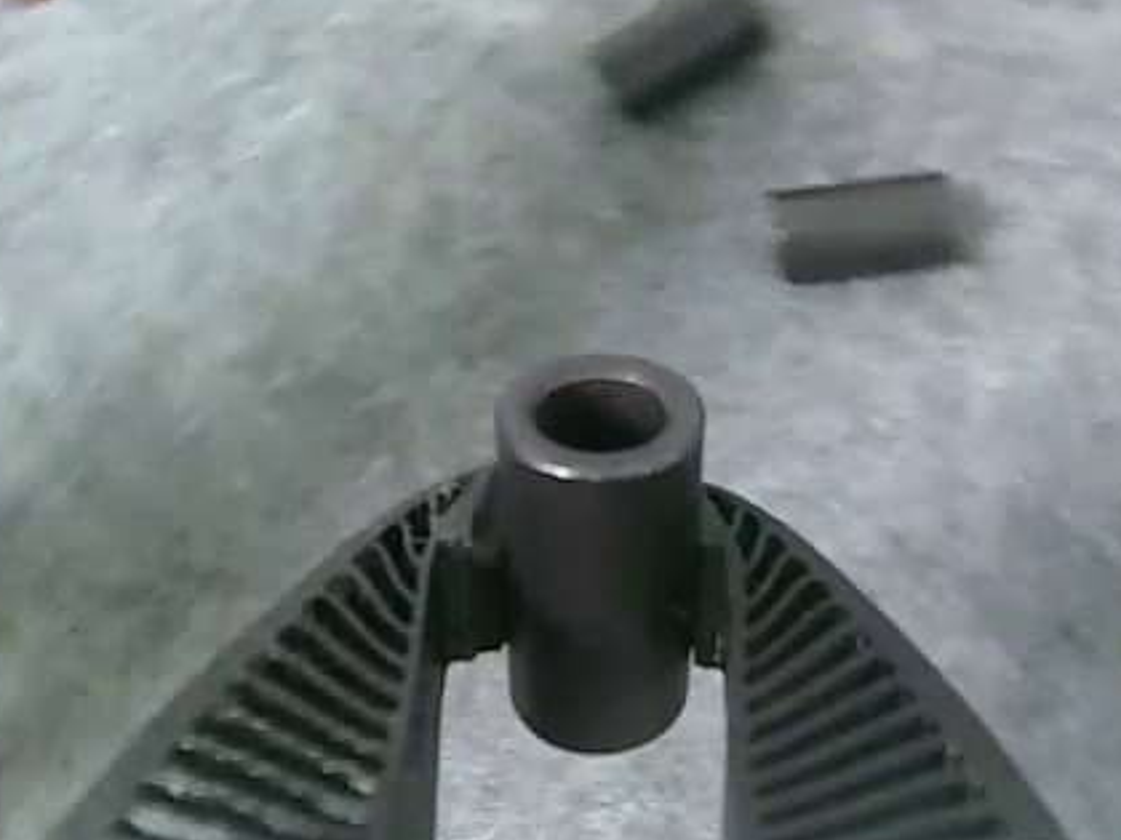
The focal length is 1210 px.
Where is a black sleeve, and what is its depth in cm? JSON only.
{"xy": [596, 566], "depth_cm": 11.1}
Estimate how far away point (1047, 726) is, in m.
0.20
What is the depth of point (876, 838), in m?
0.08
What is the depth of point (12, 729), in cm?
23.0
